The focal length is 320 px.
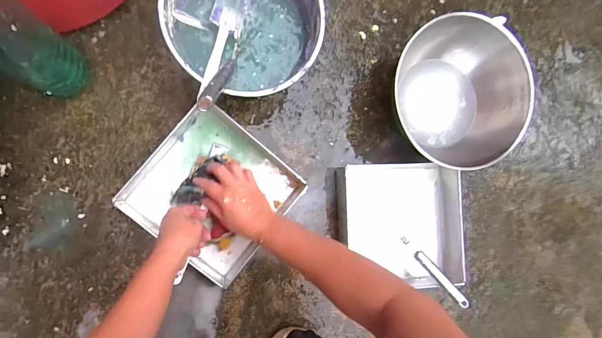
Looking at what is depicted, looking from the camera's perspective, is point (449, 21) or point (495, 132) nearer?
point (449, 21)

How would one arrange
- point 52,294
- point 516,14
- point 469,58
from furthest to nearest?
point 516,14, point 469,58, point 52,294

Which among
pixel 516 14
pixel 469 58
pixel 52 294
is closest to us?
pixel 52 294

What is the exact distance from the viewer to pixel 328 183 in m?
0.57

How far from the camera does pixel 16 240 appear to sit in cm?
44.9

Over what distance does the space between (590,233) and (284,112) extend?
660 mm

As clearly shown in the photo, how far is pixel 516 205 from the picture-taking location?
2.142 feet

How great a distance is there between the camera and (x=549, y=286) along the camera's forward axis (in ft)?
2.14

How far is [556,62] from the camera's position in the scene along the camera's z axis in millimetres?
684

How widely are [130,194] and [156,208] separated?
46 millimetres

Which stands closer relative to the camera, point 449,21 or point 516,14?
point 449,21

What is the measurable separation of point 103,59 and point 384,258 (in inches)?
24.41

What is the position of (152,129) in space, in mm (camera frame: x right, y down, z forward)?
(-240, -63, 505)

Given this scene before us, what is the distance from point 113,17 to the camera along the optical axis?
498 millimetres

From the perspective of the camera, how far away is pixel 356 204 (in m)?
0.70

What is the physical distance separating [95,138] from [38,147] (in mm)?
81

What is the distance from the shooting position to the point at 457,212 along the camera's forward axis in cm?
58.3

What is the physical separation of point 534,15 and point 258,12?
0.55 metres

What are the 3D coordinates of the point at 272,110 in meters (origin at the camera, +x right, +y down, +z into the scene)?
(-0.050, -0.099, 0.549)

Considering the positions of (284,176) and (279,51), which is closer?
(279,51)

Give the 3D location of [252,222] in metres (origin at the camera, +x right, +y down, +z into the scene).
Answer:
(-0.069, 0.075, 0.443)

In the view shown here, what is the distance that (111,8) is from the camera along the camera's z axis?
18.80 inches

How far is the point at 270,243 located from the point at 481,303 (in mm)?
451
